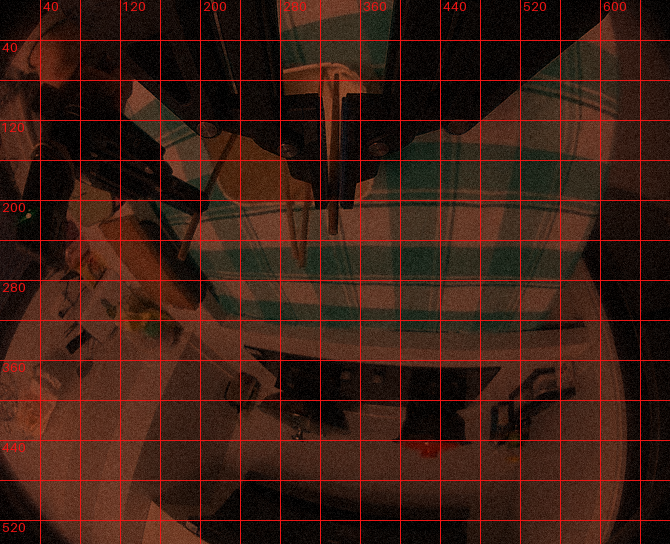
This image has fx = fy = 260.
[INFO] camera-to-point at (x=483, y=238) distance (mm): 359
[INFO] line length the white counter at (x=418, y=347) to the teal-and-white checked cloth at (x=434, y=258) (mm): 233
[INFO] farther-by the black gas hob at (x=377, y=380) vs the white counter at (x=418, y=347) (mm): 105
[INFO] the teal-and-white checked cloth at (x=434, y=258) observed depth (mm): 414
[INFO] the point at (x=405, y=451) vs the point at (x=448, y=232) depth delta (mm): 441
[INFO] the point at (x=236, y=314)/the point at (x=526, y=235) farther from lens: point at (x=236, y=314)
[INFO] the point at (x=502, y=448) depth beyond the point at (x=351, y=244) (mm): 221
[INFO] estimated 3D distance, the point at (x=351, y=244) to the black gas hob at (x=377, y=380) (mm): 413
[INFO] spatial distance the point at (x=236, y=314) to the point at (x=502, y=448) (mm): 1096
